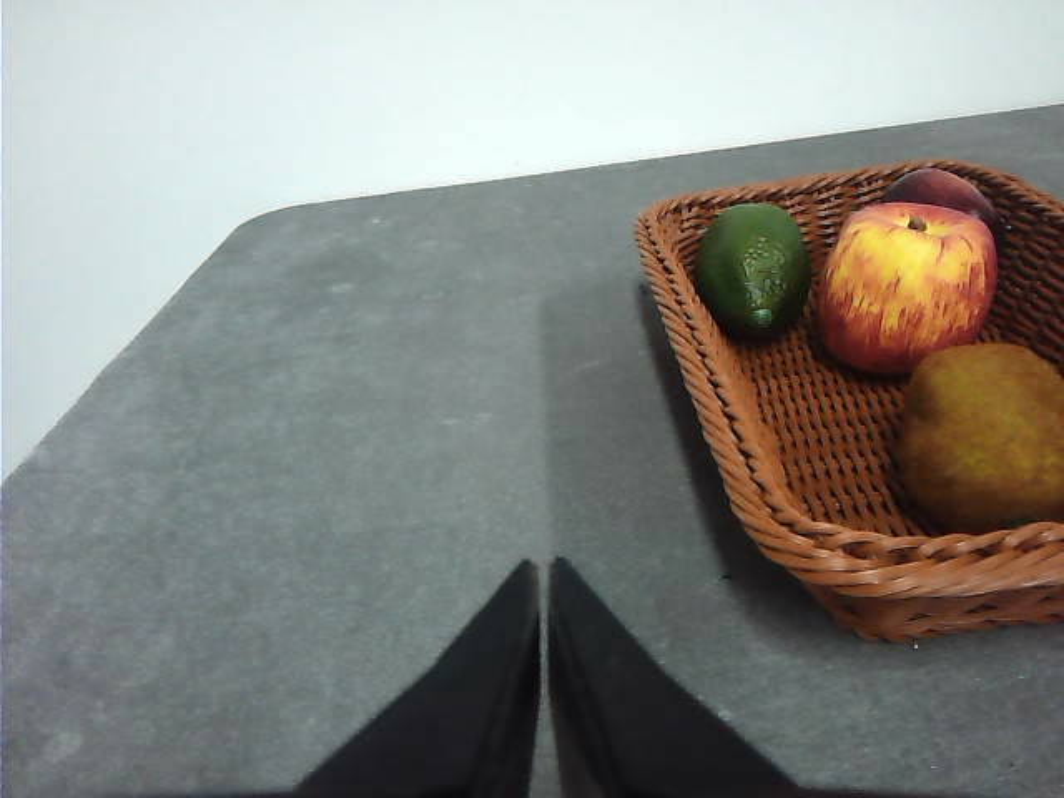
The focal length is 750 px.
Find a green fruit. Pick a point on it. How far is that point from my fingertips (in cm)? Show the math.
Where the fingertips would meet: at (551, 581), depth ~ 12.3 cm
Green fruit: at (752, 270), depth ~ 35.5 cm
Forward = object depth - fingertip depth = 35.5 - 12.3 = 23.2 cm
Right of the fingertips ~ 9.6 cm
Down from the fingertips ~ -9.1 cm
Total distance = sqrt(forward**2 + right**2 + down**2) = sqrt(23.2**2 + 9.6**2 + (-9.1)**2) = 26.7 cm
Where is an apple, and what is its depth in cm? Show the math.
Pixel: (910, 270)
Edge pixels: (890, 372), (923, 204)
Size in the image = sqrt((923 - 890)**2 + (372 - 204)**2) = 171 px
True size ~ 7.5 cm
Depth = focal length * true size / size in the image = 750 * 7.5 / 171 = 32.9 cm
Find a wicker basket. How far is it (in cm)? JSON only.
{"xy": [800, 428], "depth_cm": 31.9}
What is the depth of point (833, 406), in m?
0.328
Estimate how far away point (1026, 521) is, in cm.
23.2
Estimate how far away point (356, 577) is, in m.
0.292
